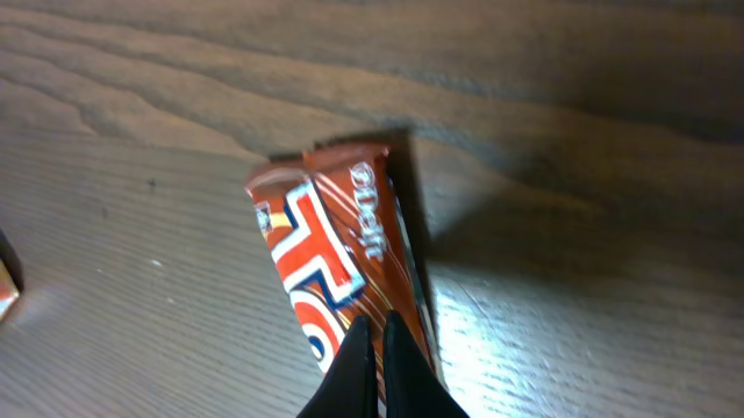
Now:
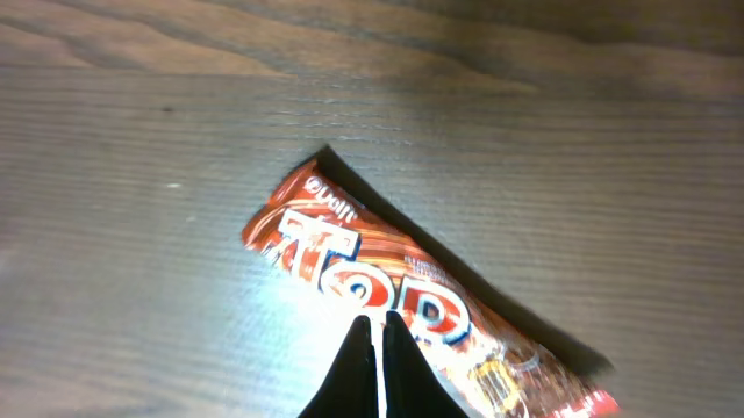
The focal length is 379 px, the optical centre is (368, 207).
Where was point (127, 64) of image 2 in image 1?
[121, 133]
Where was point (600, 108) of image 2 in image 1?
[722, 250]
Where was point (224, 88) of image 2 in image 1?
[200, 166]
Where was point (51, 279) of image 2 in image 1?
[66, 329]
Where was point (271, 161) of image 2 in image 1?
[242, 254]
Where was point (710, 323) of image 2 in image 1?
out of view
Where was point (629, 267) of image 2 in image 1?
out of view
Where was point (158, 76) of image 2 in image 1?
[145, 147]
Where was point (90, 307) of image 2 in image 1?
[92, 364]
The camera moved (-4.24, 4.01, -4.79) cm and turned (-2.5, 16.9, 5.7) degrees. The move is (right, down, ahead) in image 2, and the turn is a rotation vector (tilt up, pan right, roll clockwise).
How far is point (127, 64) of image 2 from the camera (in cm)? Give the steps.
In image 1: (121, 133)
Lens distortion: small
Without the rotation = (121, 133) rotated by (2.5, -16.9, -5.7) degrees = (-98, 130)
Shift in x = -98 − 127 = -225 px
Pixels from centre = -98 − 368 = -466 px
Depth = (focal length × move right − pixels from centre × move ahead) / shift = (379 × (-4.24) − (-466) × (-4.79)) / (-225) = (-1606.96 − 2232.14) / (-225) = -3839.1 / (-225) = 17.1 cm
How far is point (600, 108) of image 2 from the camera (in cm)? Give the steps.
In image 1: (722, 250)
Lens distortion: small
Without the rotation = (722, 250) rotated by (2.5, -16.9, -5.7) degrees = (555, 203)
Shift in y = 203 − 108 = 95 px
Pixels from centre = 203 − 207 = -4 px
Depth = (focal length × move down − pixels from centre × move ahead) / shift = (379 × 4.01 − (-4) × (-4.79)) / 95 = (1519.79 − 19.16) / 95 = 1500.63 / 95 = 15.8 cm
